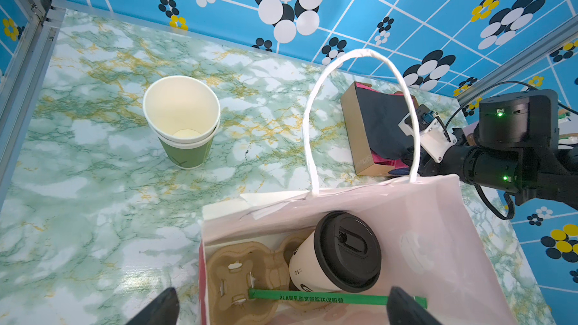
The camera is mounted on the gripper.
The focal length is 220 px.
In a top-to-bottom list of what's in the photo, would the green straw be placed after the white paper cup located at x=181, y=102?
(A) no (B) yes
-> B
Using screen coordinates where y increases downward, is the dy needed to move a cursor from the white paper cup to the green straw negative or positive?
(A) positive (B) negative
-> A
